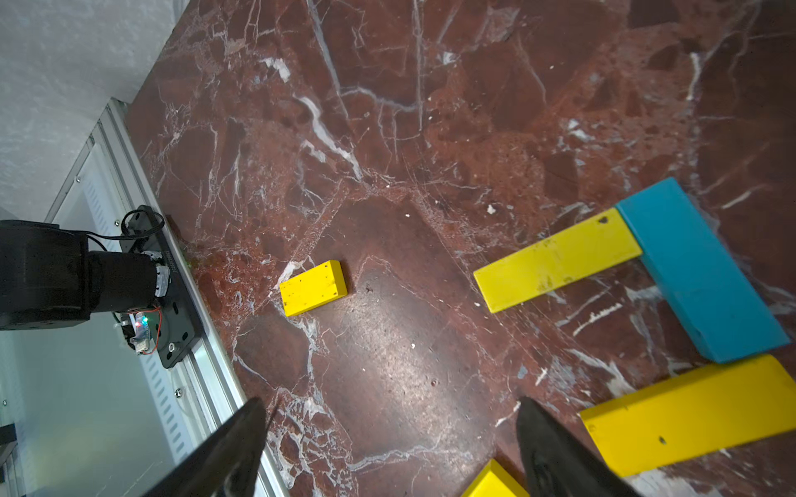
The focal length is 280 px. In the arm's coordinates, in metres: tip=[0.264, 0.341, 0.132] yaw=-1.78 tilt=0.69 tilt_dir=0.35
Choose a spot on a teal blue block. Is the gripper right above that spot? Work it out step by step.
Teal blue block: at (697, 276)
Spot straight below the gripper: (457, 342)
Offset right in the picture ≈ 0.130 m
Offset up in the picture ≈ 0.045 m
Picture right, in the arm's axes = (cos(yaw), sin(yaw)) = (cos(-1.78), sin(-1.78)) = (-0.208, -0.978)
Picture up, in the arm's axes = (-sin(yaw), cos(yaw)) = (0.978, -0.208)
Move = offset right * picture right + offset up * picture up = 0.130 * (-0.208, -0.978) + 0.045 * (0.978, -0.208) = (0.017, -0.137) m
Target = tip + move = (0.264, 0.341) + (0.017, -0.137) = (0.281, 0.204) m
Length of the move = sqrt(0.017^2 + (-0.137)^2) = 0.138 m
Lined up (within 0.02 m)? 0.138 >= 0.02, so no
